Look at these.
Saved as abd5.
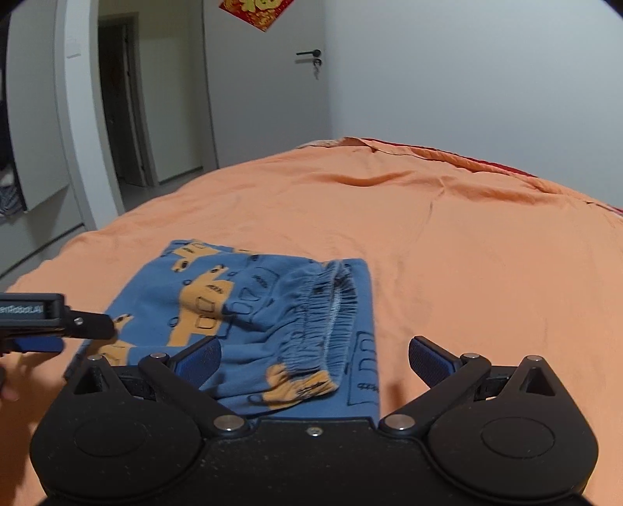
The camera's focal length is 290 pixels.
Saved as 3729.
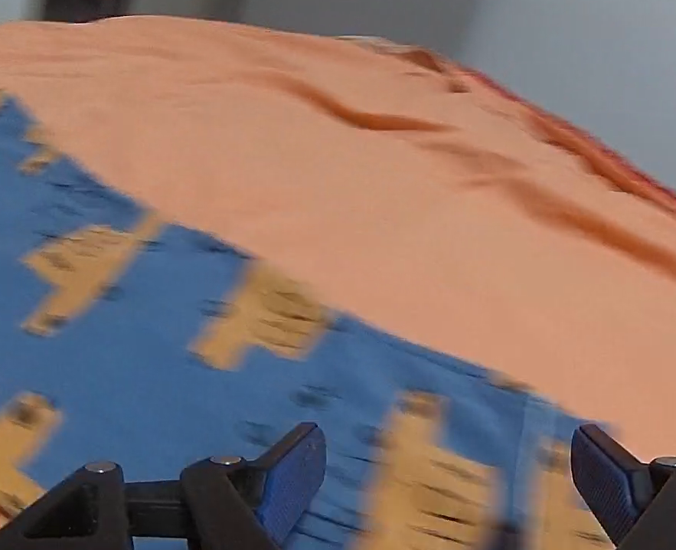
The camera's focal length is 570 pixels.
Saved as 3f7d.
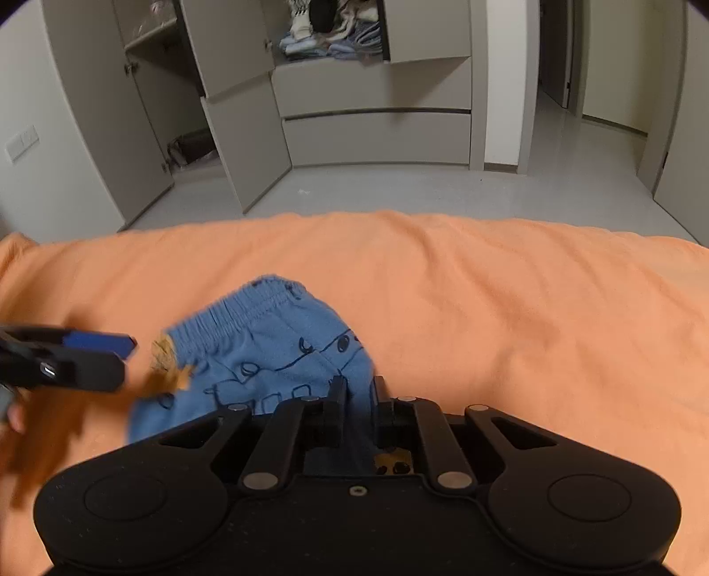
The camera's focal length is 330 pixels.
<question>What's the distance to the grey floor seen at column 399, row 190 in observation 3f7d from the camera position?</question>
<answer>1.392m</answer>
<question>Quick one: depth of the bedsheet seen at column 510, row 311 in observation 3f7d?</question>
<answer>0.202m</answer>
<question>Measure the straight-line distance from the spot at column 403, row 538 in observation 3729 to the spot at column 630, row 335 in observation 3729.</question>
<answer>0.260m</answer>
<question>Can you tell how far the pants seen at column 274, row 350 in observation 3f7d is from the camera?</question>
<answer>0.171m</answer>
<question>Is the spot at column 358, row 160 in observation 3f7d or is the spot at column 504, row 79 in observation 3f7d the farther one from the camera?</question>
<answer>The spot at column 358, row 160 in observation 3f7d</answer>
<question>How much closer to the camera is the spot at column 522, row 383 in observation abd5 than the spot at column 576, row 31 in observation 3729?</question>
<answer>1.549m</answer>
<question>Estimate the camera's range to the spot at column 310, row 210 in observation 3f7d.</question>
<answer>1.368m</answer>
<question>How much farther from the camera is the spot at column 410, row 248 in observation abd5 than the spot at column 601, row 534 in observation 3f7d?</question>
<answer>0.296m</answer>
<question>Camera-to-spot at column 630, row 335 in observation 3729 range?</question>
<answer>0.351m</answer>
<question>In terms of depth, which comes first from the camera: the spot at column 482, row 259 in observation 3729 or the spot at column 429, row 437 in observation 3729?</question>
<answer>The spot at column 429, row 437 in observation 3729</answer>
